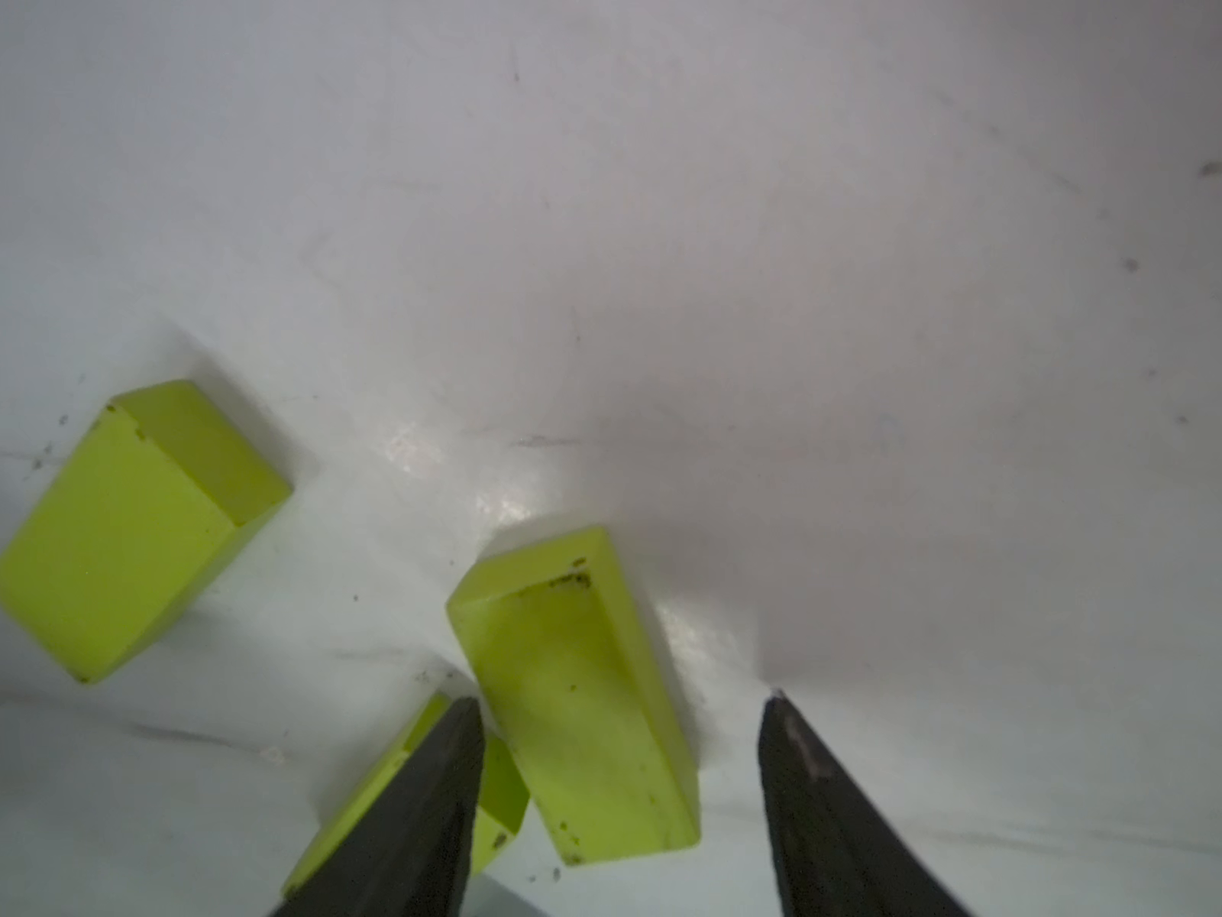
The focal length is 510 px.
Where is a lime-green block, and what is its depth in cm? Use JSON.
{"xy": [164, 491], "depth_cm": 9.2}
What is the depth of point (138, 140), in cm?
8.9
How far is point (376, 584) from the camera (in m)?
0.111
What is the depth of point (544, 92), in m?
0.079
